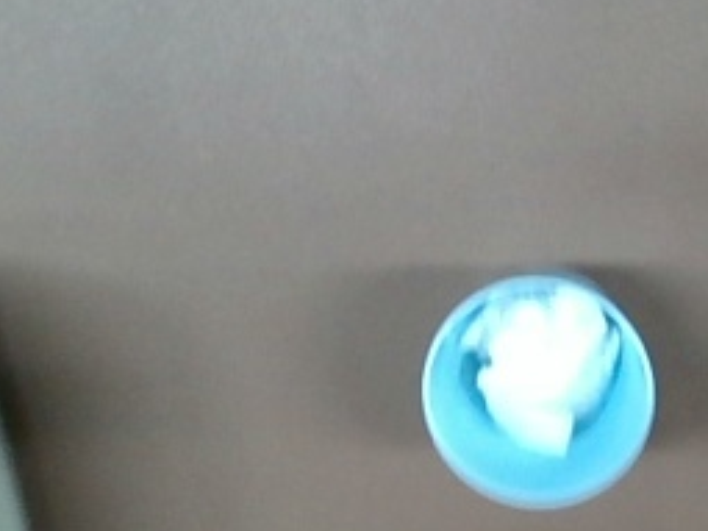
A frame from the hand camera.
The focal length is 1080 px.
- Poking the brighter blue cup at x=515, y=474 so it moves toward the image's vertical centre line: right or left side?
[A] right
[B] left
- A
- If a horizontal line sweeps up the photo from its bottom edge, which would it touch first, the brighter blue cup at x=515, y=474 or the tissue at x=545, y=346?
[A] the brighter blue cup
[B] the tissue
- A
